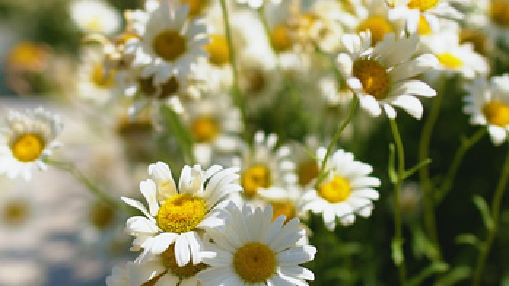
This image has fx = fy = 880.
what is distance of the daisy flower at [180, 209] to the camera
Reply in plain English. 31.3 cm.
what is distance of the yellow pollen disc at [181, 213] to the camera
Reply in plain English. 31.2 cm.
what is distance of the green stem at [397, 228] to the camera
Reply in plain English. 36.5 cm.
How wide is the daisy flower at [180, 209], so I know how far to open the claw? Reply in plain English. Around 4.6 cm, I'd say.
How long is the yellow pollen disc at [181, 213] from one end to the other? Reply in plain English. It measures roughly 1.9 cm.
